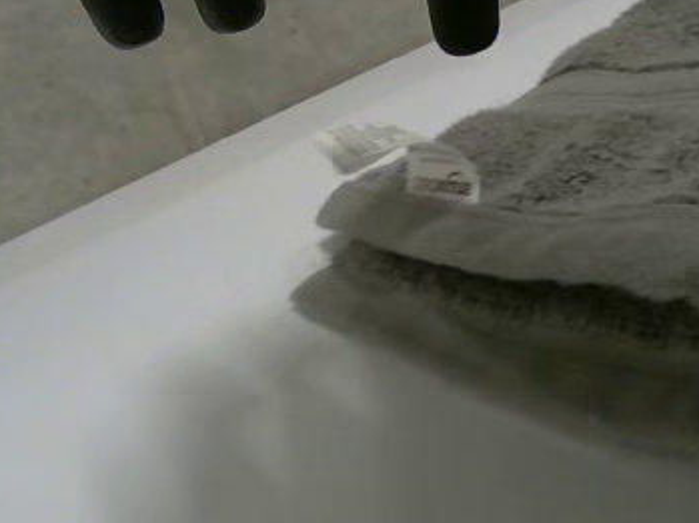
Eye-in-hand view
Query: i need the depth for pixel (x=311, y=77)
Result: Roughly 66.9 centimeters
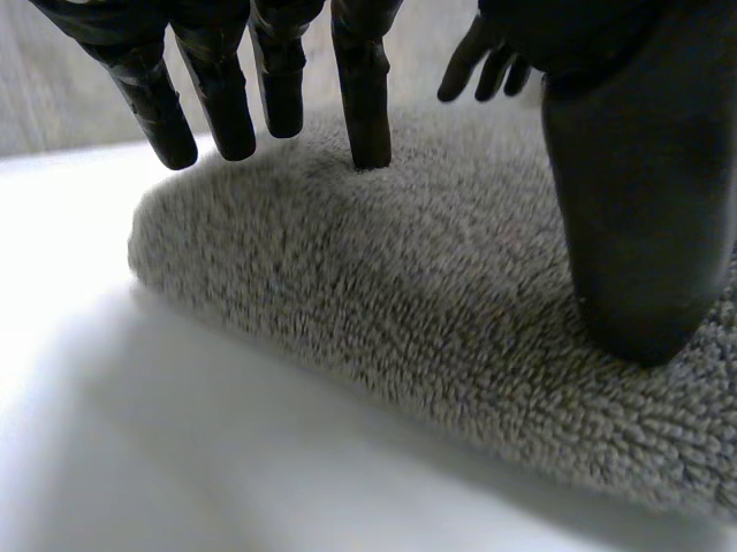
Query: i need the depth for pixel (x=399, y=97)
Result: Roughly 89.8 centimeters
